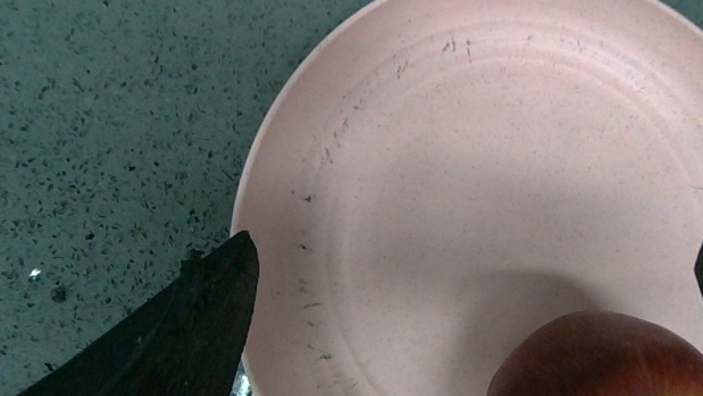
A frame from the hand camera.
To grab the apple at [601, 388], do I steer left or right?

Right.

To grab the plate at [513, 147], do I steer left or right?

Right.

How far forward, along the gripper's axis, is the apple at [601, 388] from the tips of the jaws? No need to be exact.

About 1 cm.

Distance from the jaw tips to the plate at [513, 147] along the approach axis? No need to be exact.

About 11 cm.

